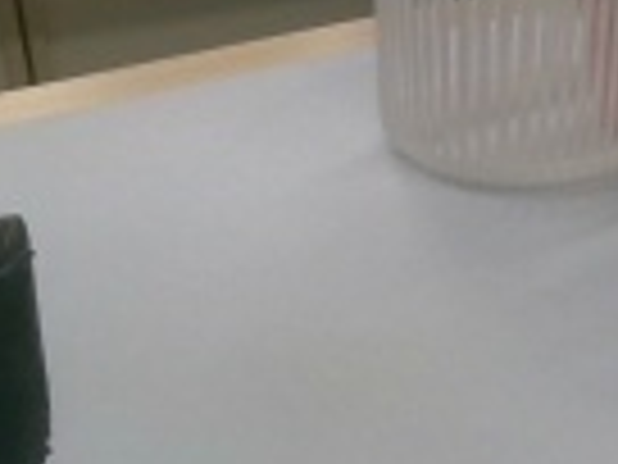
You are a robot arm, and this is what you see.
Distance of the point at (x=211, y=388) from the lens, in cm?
27
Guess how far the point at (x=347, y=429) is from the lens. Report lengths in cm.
26
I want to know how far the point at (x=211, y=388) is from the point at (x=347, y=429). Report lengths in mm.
41
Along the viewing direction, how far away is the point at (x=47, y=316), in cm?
31
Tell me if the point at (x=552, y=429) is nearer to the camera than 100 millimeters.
No.
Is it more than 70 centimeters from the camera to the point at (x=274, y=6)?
Yes.
